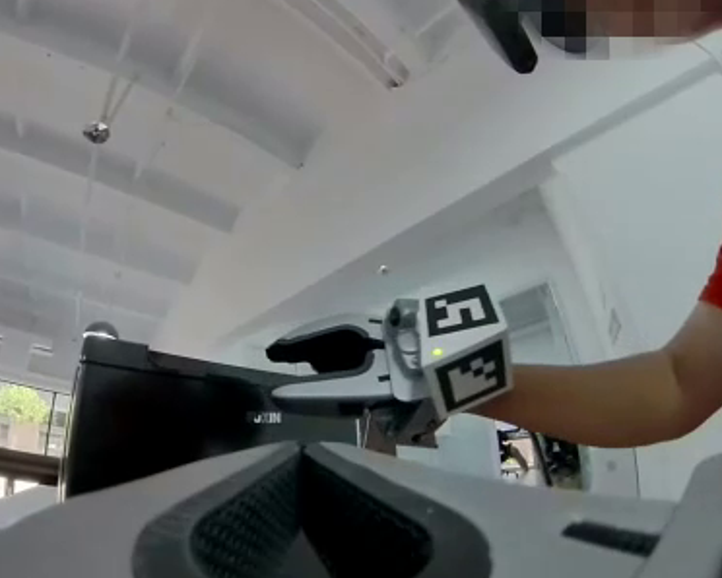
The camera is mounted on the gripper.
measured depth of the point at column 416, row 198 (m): 1.7
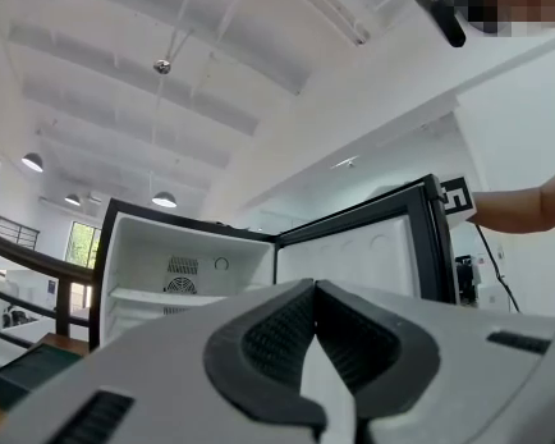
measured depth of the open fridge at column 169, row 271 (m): 0.5
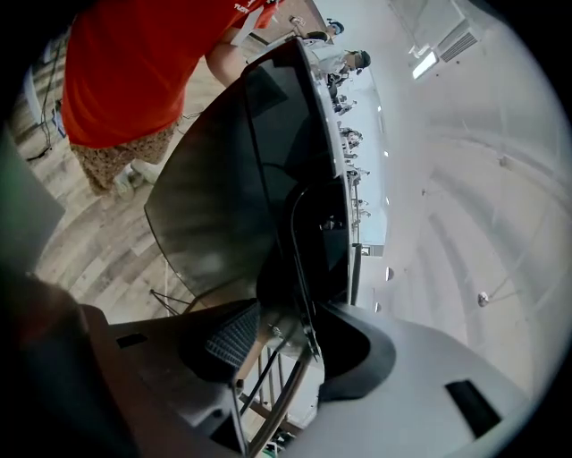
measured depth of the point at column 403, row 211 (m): 3.6
